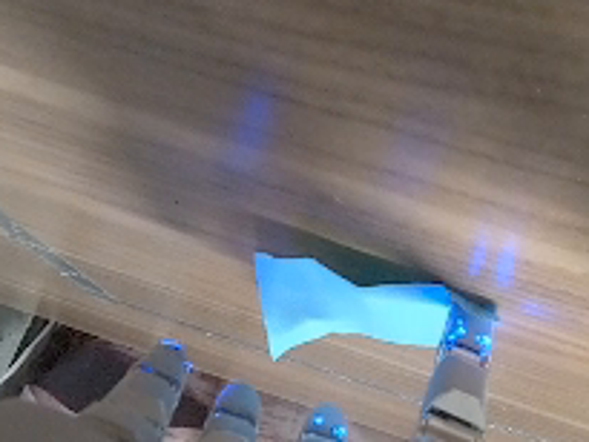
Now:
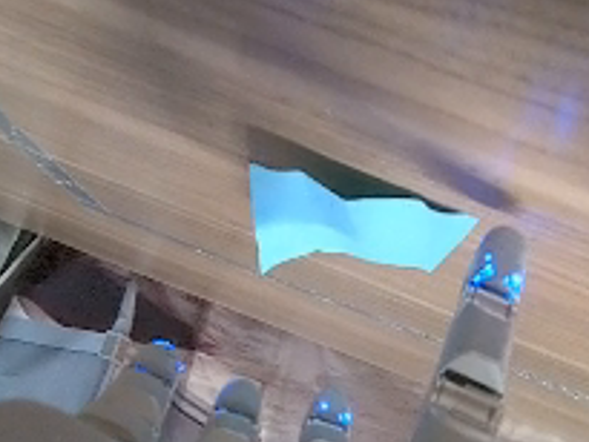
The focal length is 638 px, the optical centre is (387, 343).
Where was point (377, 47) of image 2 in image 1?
[391, 130]
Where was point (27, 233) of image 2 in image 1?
[39, 320]
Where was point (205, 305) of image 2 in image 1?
[219, 383]
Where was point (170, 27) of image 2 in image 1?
[162, 120]
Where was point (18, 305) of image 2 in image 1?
[30, 394]
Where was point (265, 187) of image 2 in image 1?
[273, 274]
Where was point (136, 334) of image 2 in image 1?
hidden
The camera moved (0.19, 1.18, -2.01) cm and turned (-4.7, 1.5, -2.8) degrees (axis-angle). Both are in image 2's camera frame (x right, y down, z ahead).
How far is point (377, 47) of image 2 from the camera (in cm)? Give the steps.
Match in image 1: (391, 130)
Lens distortion: small, but non-square pixels can throw off triangulation
Depth by eye ≈ 13.7 cm
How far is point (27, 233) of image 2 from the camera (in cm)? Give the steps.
Match in image 1: (39, 320)
Lens distortion: small, but non-square pixels can throw off triangulation
Depth by eye ≈ 68.1 cm
